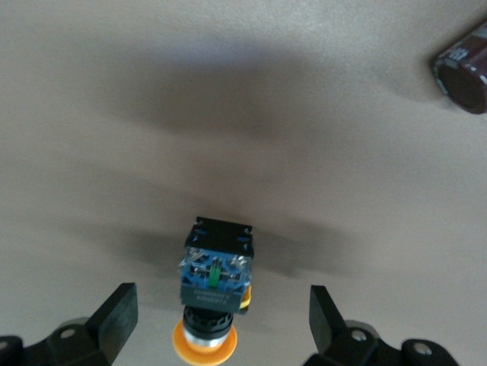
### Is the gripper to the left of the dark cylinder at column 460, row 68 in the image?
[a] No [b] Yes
[b]

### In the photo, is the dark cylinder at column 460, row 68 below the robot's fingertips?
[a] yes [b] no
[b]

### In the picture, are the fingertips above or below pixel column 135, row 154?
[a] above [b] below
[b]

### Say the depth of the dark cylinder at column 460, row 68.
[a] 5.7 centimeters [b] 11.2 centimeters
[b]

